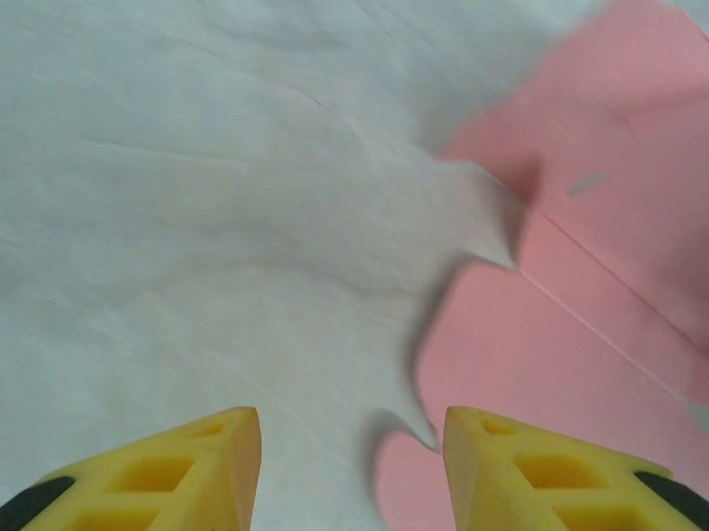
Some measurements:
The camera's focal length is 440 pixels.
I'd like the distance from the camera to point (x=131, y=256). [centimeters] 16.5 centimeters
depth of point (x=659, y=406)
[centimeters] 25.5 centimeters
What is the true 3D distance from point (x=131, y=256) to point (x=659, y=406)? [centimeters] 29.5 centimeters
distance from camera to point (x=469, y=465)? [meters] 0.076 meters
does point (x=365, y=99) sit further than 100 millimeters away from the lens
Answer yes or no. yes
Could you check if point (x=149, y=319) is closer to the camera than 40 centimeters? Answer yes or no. yes
